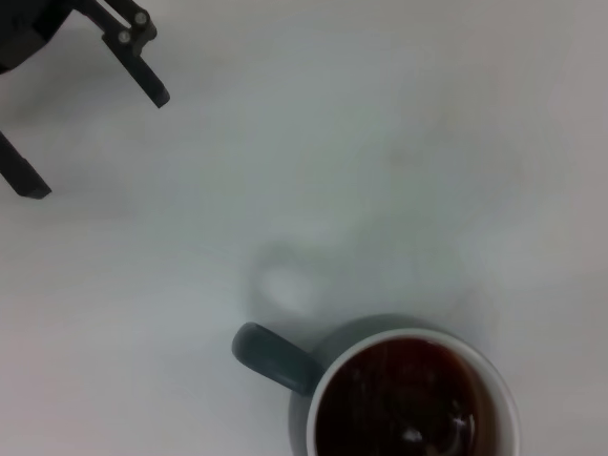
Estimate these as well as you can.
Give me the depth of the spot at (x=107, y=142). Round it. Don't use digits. Fourteen inches
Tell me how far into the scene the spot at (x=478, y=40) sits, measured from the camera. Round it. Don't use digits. Fourteen inches
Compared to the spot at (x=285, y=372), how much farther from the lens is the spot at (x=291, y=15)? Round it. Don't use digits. Three inches
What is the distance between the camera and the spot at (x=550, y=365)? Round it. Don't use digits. Thirteen inches
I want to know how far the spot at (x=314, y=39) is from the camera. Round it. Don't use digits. Fourteen inches
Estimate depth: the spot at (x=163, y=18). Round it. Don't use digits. Fourteen inches
